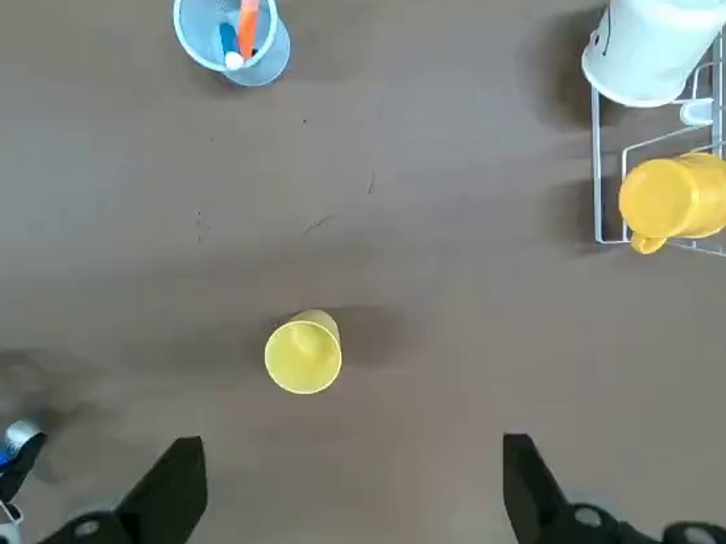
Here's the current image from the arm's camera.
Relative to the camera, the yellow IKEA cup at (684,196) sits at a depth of 0.399 m.
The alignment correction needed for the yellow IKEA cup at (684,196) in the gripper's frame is 0.242 m right and 0.075 m up.
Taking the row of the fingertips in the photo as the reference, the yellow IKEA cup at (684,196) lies above it.
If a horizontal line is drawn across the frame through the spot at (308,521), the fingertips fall above it.
